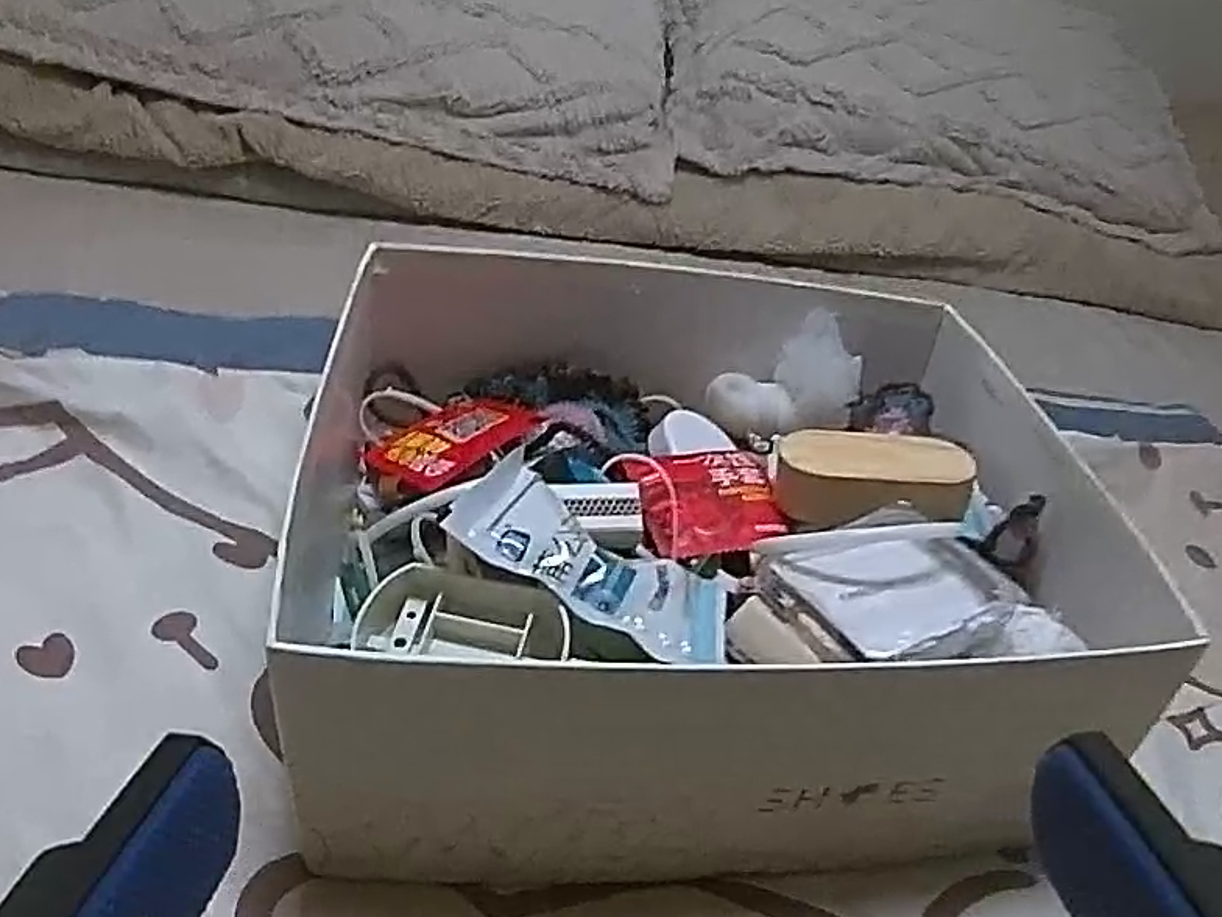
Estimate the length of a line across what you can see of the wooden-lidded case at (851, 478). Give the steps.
Physical size ≈ 8.7 cm
Edge pixels: (770, 478), (976, 478)
Size in pixels = 976 - 770 = 206 px
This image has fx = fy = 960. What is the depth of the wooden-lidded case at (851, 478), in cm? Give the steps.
Depth = focal length · physical size / size in pixels = 960 · 8.7 / 206 = 40.5 cm
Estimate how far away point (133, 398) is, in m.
0.45
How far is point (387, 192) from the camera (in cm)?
77.8
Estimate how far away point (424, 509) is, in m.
0.36
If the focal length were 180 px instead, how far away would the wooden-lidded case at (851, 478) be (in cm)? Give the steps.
Depth = focal length · physical size / size in pixels = 180 · 8.7 / 206 = 7.6 cm
